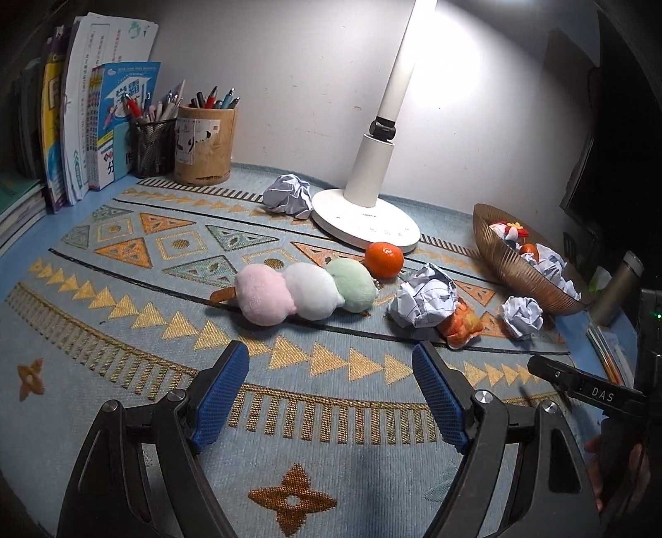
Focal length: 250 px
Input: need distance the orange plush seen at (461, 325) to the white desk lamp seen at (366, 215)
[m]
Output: Around 0.195 m, point to point.
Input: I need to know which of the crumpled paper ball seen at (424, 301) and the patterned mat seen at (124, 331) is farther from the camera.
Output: The crumpled paper ball is farther.
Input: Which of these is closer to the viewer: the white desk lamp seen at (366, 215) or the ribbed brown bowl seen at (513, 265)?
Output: The ribbed brown bowl is closer.
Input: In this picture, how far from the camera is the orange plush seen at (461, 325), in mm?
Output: Roughly 202 mm from the viewpoint.
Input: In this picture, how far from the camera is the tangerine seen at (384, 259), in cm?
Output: Looks like 24.5 cm.
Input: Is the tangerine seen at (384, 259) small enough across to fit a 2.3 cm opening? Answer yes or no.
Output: no
